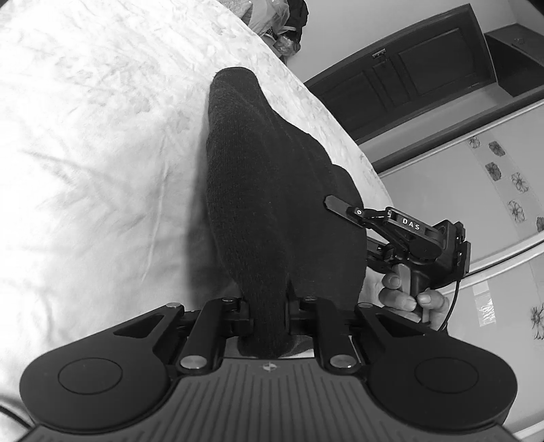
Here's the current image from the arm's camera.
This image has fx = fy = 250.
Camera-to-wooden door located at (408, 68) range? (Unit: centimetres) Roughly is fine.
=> Roughly 171 centimeters
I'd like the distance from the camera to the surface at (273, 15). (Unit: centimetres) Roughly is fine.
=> Roughly 125 centimeters
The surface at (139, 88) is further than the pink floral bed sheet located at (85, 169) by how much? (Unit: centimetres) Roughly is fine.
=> Roughly 4 centimeters
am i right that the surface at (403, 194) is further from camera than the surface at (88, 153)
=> Yes
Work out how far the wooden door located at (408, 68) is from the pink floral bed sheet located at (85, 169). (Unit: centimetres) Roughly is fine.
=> Roughly 251 centimeters
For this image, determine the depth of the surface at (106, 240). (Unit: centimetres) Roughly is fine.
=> Roughly 11 centimeters
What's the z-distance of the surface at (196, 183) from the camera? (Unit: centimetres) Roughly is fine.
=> Roughly 17 centimeters
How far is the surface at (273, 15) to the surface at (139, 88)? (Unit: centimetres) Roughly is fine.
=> Roughly 169 centimeters
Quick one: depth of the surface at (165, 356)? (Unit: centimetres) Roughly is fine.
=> Roughly 7 centimeters
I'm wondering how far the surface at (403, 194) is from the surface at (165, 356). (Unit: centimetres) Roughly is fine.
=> Roughly 150 centimeters
